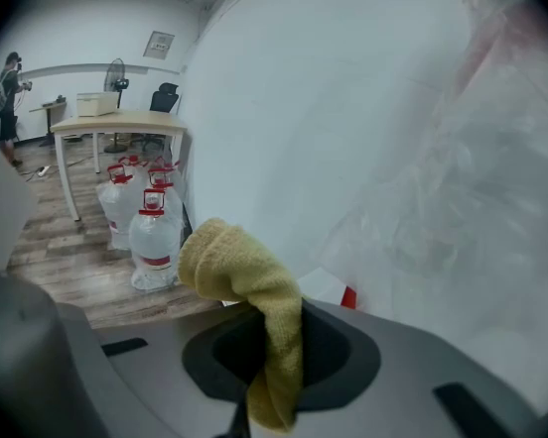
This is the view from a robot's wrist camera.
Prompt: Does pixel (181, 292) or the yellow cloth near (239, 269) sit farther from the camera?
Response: Pixel (181, 292) is further away.

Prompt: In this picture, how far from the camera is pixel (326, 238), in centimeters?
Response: Around 26.2 cm.

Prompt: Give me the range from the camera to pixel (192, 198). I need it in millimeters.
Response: About 1020 mm from the camera.

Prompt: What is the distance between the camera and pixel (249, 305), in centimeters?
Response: Looks like 8.6 cm.

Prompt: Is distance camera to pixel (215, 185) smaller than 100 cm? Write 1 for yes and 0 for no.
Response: 1

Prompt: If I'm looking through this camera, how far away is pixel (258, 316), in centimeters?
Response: Around 7.9 cm.

